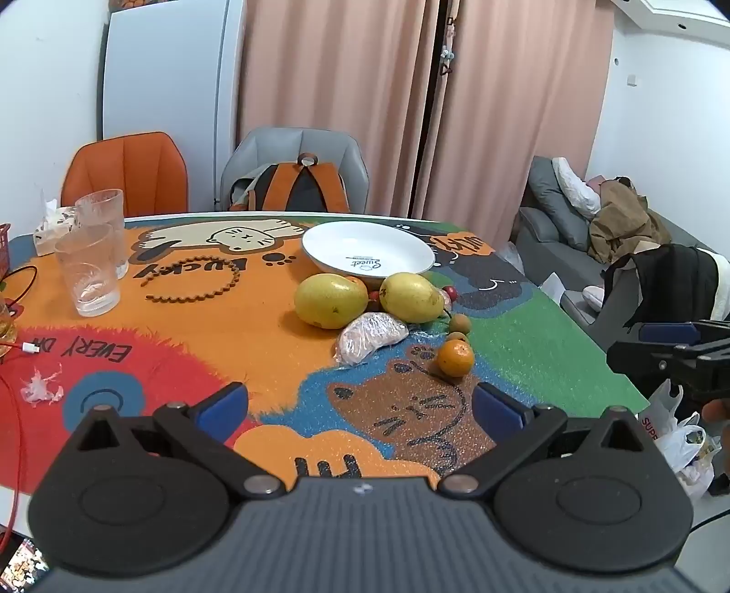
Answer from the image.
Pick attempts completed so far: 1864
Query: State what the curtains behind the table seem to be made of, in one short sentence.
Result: The curtains seem to be made of fabric.
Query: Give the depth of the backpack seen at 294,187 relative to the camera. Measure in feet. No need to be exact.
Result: 3
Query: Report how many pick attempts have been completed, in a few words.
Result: 1864 pick attempts
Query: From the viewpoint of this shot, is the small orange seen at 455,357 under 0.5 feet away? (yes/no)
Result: No.
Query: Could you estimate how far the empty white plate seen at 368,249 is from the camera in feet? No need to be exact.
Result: 2
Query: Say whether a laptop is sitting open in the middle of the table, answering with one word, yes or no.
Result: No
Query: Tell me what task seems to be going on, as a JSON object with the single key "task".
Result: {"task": "handling fruit and other small items on a table, possibly to put them on a plate"}
